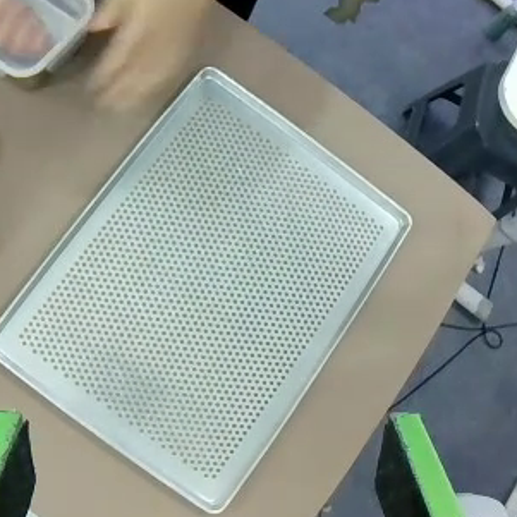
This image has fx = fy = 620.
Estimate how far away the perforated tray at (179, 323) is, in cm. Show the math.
Physical size ≈ 40.7 cm
Edge pixels: (96, 434), (315, 142)
Size in the image = √((315 − 96)² + (434 − 142)²) = 365 px
Distance from the camera = focal length × physical size ÷ size in the image = 620 × 40.7 ÷ 365 = 69.1 cm
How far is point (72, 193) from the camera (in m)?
0.667
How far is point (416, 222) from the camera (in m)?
0.718
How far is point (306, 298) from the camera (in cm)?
68.3
